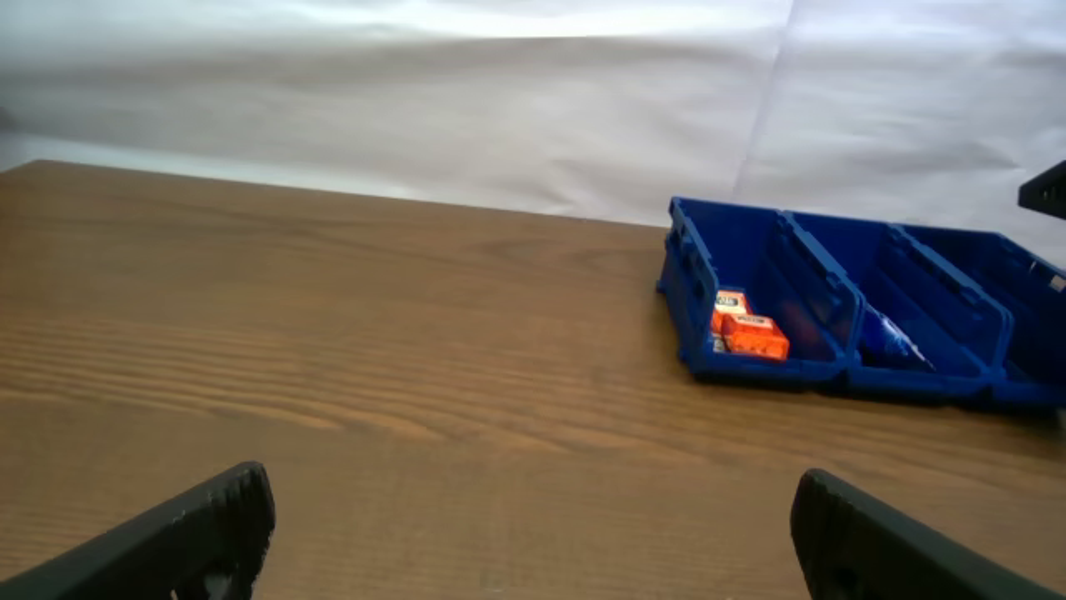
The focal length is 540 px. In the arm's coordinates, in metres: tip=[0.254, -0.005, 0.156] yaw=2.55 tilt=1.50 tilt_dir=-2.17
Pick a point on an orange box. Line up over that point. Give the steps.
Orange box: pixel (753, 335)
Where the gripper would land: below the picture
Gap right in the picture: about 0.158 m
Gap up in the picture: about 0.252 m
Picture right, in the arm's axes = (cos(yaw), sin(yaw)) = (cos(2.55), sin(2.55)) = (-0.830, 0.558)
Picture up, in the arm's axes = (-sin(yaw), cos(yaw)) = (-0.558, -0.830)
Move = gap right * picture right + gap up * picture up = 0.158 * (-0.830, 0.558) + 0.252 * (-0.558, -0.830) = (-0.272, -0.121) m
Goal = tip + move = (0.254, -0.005) + (-0.272, -0.121) = (-0.018, -0.126) m
Distance to move = sqrt((-0.272)^2 + (-0.121)^2) = 0.298 m
Lined up before moving (within 0.02 m)? 0.298 >= 0.02, so no
